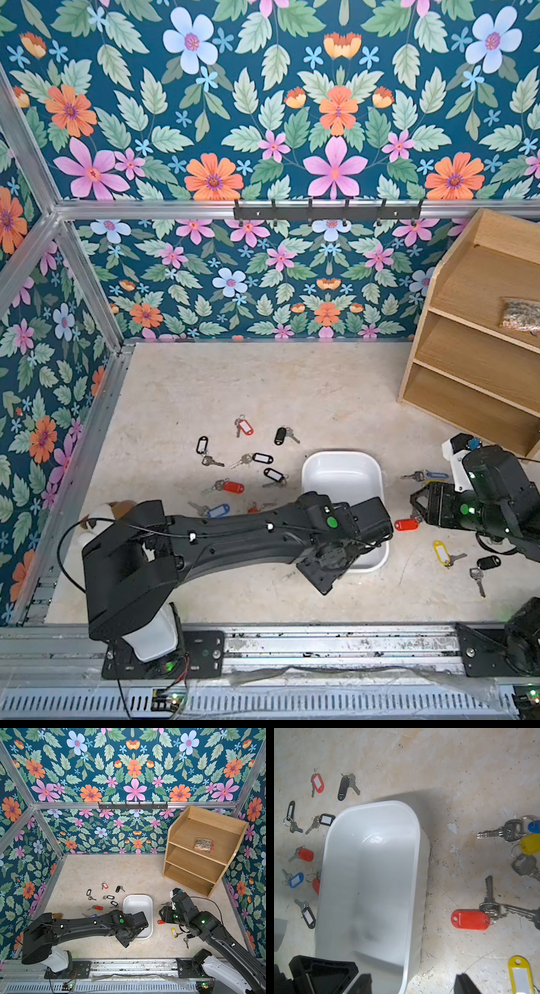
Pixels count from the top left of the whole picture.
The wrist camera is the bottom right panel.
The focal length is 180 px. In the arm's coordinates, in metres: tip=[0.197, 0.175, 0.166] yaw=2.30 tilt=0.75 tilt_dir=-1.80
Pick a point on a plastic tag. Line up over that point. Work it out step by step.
Plastic tag: pixel (470, 920)
Where the gripper would land: (463, 939)
Gap right in the picture: about 0.011 m
Gap up in the picture: about 0.024 m
Picture right, in the arm's axes = (cos(yaw), sin(yaw)) = (cos(2.30), sin(2.30)) = (-0.666, 0.746)
Picture up, in the arm's axes = (-sin(yaw), cos(yaw)) = (-0.746, -0.666)
Move = gap right * picture right + gap up * picture up = 0.011 * (-0.666, 0.746) + 0.024 * (-0.746, -0.666) = (-0.025, -0.008) m
Target = tip + move = (0.197, 0.175) + (-0.025, -0.008) = (0.172, 0.167) m
Length of the move = sqrt((-0.025)^2 + (-0.008)^2) = 0.026 m
Already lined up (within 0.02 m)? 0.026 >= 0.02, so no
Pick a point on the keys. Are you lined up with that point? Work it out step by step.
Keys: pixel (534, 872)
Where the gripper would land: (463, 939)
Gap right in the picture: about 0.081 m
Gap up in the picture: about 0.078 m
Picture right, in the arm's axes = (cos(yaw), sin(yaw)) = (cos(2.30), sin(2.30)) = (-0.666, 0.746)
Picture up, in the arm's axes = (-sin(yaw), cos(yaw)) = (-0.746, -0.666)
Move = gap right * picture right + gap up * picture up = 0.081 * (-0.666, 0.746) + 0.078 * (-0.746, -0.666) = (-0.112, 0.008) m
Target = tip + move = (0.197, 0.175) + (-0.112, 0.008) = (0.085, 0.183) m
Length of the move = sqrt((-0.112)^2 + 0.008^2) = 0.112 m
Lined up (within 0.02 m)? 0.112 >= 0.02, so no
